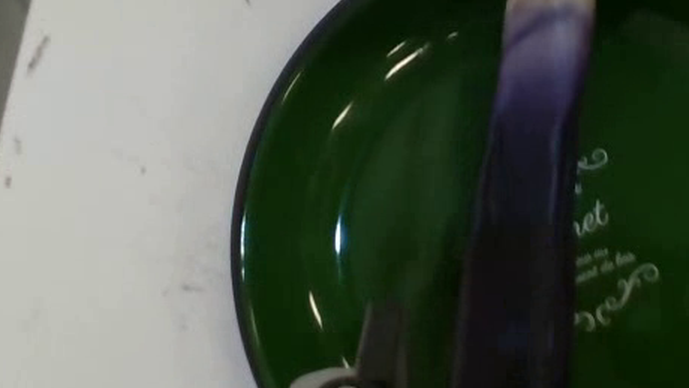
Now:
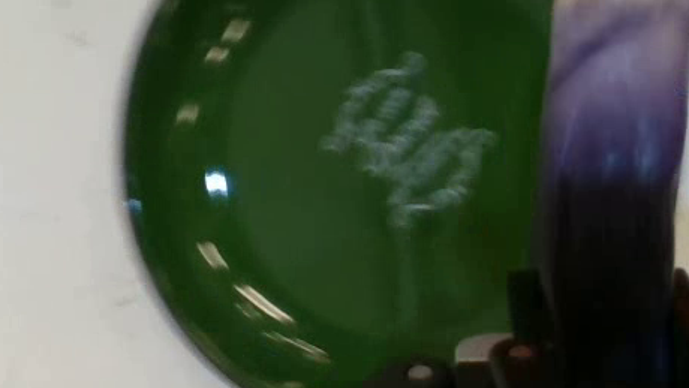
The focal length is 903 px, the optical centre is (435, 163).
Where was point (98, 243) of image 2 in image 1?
[185, 216]
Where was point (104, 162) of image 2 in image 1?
[225, 134]
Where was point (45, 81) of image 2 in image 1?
[195, 26]
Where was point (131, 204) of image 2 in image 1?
[250, 196]
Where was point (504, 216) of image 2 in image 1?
[648, 362]
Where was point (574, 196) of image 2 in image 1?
moved
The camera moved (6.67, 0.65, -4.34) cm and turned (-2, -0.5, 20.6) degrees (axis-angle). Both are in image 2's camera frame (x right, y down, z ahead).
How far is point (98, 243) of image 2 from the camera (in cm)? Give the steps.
In image 1: (185, 216)
Lens distortion: small
With the camera's turn undone = (185, 216) rotated by (2, 0.5, -20.6) degrees = (223, 268)
Parallax in x = 223 - 98 = 125 px
Pixels from centre = 223 - 435 = -212 px
Depth = (focal length * move right - pixels from centre * move ahead) / parallax = (903 * 6.67 - (-212) * (-4.34)) / 125 = (6023.01 - 920.08) / 125 = 5102.93 / 125 = 40.8 cm
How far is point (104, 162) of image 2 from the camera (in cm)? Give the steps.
In image 1: (225, 134)
Lens distortion: small
With the camera's turn undone = (225, 134) rotated by (2, 0.5, -20.6) degrees = (231, 177)
Parallax in x = 231 - 104 = 127 px
Pixels from centre = 231 - 435 = -204 px
Depth = (focal length * move right - pixels from centre * move ahead) / parallax = (903 * 6.67 - (-204) * (-4.34)) / 127 = (6023.01 - 885.36) / 127 = 5137.65 / 127 = 40.5 cm
